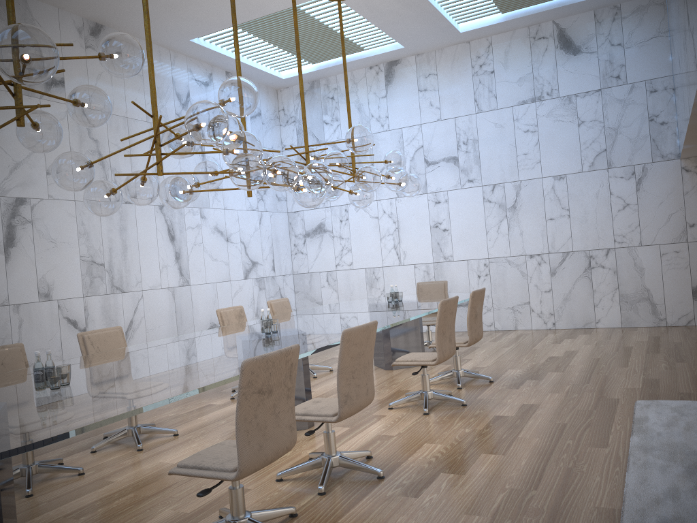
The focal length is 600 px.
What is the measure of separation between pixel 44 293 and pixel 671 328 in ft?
28.4

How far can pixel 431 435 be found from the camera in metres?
4.70

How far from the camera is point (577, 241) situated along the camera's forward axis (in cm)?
971

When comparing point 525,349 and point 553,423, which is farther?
point 525,349

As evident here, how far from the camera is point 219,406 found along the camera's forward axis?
6.37 meters

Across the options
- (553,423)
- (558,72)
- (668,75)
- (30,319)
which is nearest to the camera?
(553,423)

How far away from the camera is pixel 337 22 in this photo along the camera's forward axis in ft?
30.5

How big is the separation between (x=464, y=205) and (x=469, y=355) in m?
3.32

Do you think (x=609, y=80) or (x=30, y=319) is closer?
(x=30, y=319)

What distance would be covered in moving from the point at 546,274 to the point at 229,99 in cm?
722

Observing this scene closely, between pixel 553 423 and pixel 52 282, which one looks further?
pixel 52 282

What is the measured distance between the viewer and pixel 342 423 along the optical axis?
5.29 meters

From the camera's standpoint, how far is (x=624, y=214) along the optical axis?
9.38 meters

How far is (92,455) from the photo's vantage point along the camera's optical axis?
496 centimetres

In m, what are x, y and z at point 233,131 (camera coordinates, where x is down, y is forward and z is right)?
(-0.98, 4.54, -0.87)

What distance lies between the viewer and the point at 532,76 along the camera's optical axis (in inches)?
391

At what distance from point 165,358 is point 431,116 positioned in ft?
25.5

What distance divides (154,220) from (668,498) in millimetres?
7638

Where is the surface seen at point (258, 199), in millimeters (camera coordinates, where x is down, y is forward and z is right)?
(-1174, 11376, -1700)

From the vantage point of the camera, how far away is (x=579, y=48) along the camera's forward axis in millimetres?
9582

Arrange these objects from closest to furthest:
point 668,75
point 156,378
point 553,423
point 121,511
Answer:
point 156,378, point 121,511, point 553,423, point 668,75

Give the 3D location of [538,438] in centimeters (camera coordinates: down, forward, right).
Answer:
(129, 441, 139)

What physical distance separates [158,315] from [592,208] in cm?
691
